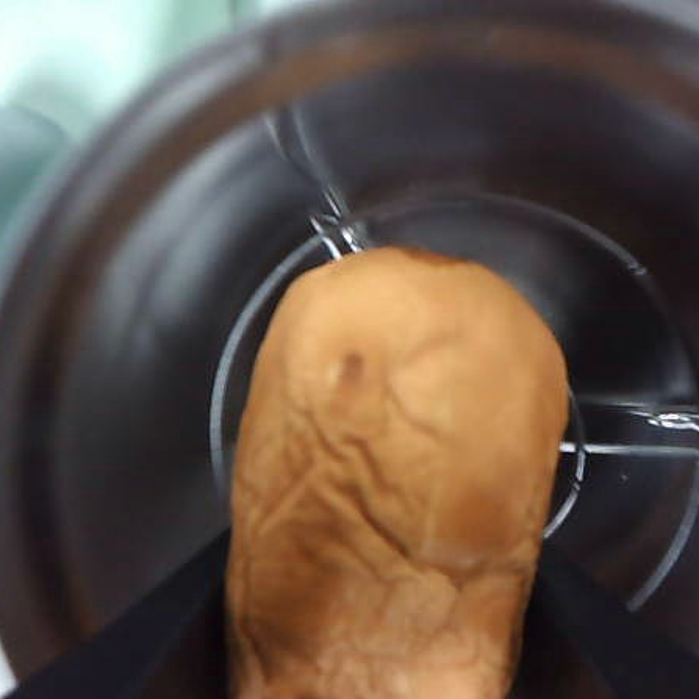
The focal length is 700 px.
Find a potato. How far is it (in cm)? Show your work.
Position in the image: (394, 471)
Endpoints: (232, 490), (544, 525)
Size in pixels = sqrt((544 - 232)^2 + (525 - 490)^2) = 314 px
True size: about 3.9 cm
Depth = focal length * true size / size in pixels = 700 * 3.9 / 314 = 8.7 cm
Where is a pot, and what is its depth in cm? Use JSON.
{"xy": [91, 311], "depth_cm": 14.5}
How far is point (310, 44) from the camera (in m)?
0.126
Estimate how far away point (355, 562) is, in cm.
8.0
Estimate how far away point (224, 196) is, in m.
0.142
